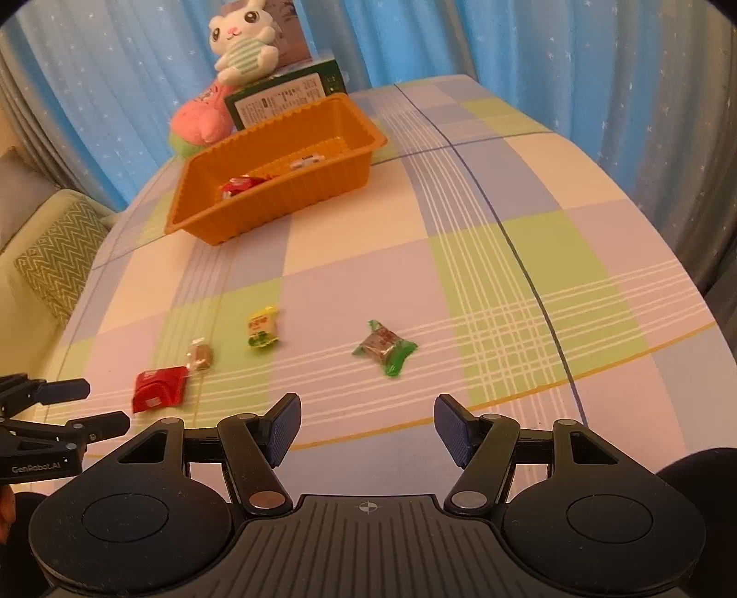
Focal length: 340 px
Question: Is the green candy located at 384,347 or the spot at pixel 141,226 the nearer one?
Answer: The green candy located at 384,347

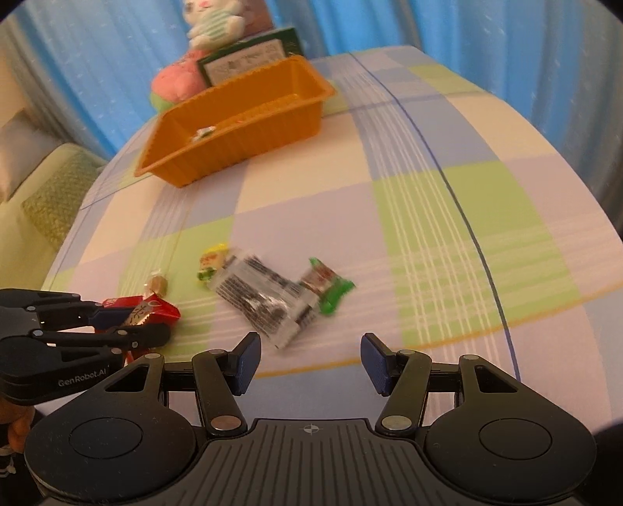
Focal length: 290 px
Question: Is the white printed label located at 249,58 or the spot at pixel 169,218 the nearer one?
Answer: The spot at pixel 169,218

